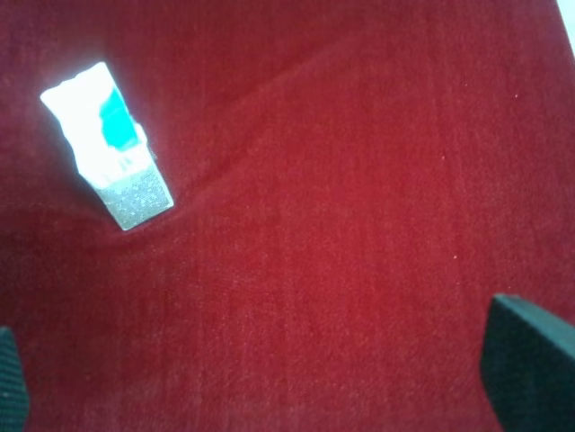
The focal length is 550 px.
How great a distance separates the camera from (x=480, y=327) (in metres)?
0.40

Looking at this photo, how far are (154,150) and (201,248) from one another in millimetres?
88

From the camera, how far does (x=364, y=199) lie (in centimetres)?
42.5

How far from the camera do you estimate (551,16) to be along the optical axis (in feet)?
1.59

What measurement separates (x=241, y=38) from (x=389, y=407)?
0.31 meters

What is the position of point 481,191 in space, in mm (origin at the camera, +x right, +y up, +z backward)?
(147, 28, -432)

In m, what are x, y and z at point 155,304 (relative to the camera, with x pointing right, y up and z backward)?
(-0.097, -0.055, -0.392)

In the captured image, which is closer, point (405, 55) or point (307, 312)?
point (307, 312)

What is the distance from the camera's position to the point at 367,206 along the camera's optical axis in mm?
423

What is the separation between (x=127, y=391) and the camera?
37.3 cm

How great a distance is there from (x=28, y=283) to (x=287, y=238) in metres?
0.19

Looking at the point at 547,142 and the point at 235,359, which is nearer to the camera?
the point at 235,359

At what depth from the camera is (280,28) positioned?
0.47 meters

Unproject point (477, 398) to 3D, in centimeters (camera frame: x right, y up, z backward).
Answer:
(12.8, -11.8, -38.5)

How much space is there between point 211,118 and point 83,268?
150 millimetres

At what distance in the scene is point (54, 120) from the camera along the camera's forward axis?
43.3 cm

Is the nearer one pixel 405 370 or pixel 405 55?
pixel 405 370

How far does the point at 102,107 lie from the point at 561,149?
1.146 ft

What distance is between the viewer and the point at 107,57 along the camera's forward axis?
45.3cm

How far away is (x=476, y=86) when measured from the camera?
0.46m

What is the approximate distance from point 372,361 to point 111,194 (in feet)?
0.68
